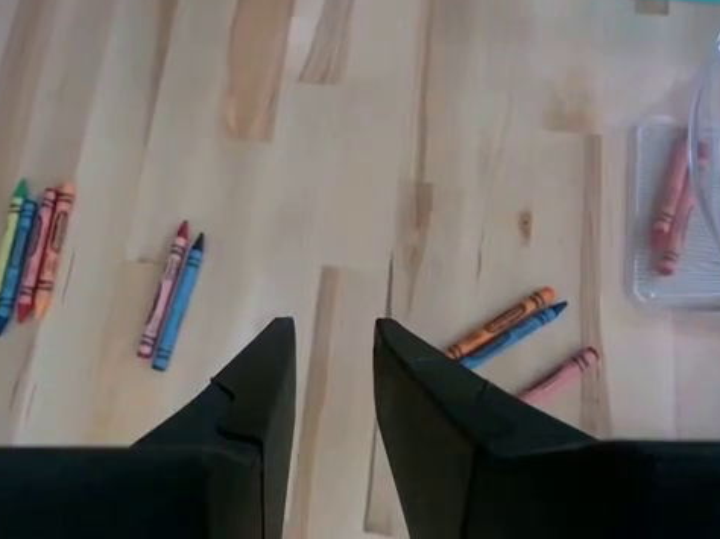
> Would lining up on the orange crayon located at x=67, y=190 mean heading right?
no
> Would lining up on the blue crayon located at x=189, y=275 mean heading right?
no
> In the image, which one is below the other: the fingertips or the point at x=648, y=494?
In the image, the point at x=648, y=494 is below the fingertips.
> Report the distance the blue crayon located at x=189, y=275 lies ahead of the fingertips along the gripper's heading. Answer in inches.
Around 7.8 inches forward.
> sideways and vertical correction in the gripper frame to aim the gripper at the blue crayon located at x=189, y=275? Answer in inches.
Shift 3.1 inches left and 2.5 inches down.
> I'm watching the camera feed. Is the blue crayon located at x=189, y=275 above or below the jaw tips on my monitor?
In the frame, the blue crayon located at x=189, y=275 is above the jaw tips.
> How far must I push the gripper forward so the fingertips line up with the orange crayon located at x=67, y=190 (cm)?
About 23.6 centimeters, forward only.
